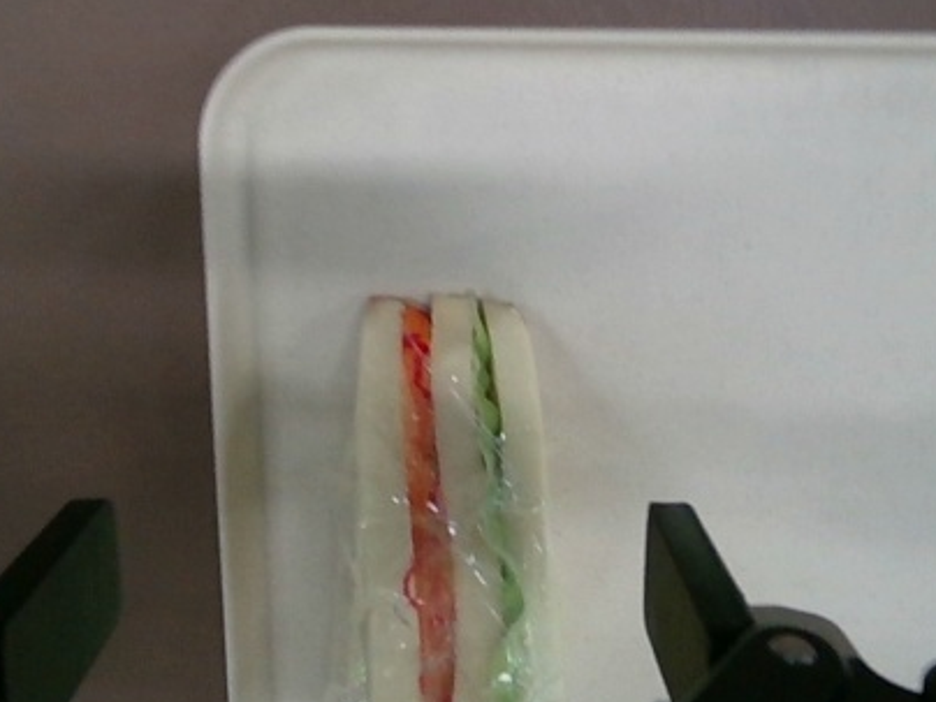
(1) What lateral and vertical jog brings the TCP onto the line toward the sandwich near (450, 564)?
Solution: 0.011 meters to the right and 0.050 meters down, then it's aligned.
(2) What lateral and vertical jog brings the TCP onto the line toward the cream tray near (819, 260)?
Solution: 0.117 meters to the right and 0.026 meters up, then it's aligned.
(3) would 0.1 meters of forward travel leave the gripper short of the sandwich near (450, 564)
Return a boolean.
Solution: false
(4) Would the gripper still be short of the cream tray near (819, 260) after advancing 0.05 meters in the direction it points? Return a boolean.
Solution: true
